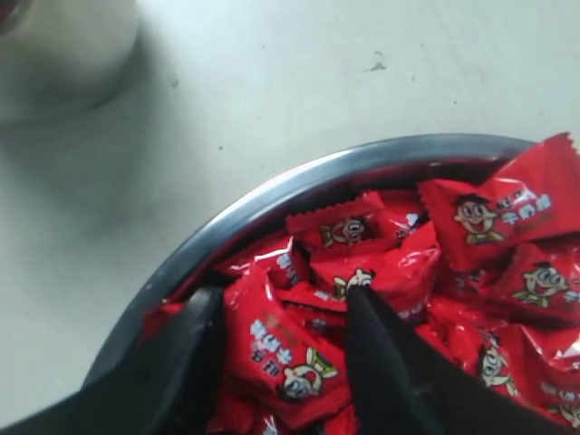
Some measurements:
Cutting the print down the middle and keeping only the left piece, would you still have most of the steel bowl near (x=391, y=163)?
No

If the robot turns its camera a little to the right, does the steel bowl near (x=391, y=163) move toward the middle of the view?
Yes

